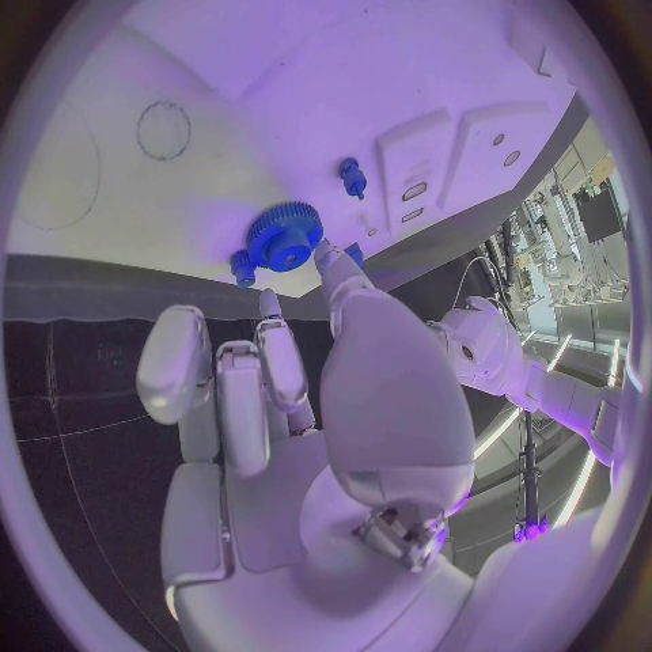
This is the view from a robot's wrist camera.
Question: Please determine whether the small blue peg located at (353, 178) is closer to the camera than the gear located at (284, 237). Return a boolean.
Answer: true

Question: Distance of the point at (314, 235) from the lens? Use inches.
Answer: 5.4 in

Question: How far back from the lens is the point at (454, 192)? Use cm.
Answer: 14.0 cm

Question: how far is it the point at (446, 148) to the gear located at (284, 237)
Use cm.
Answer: 13.1 cm

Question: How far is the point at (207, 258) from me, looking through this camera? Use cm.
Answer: 12.5 cm

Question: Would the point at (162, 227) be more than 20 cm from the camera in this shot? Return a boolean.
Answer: false

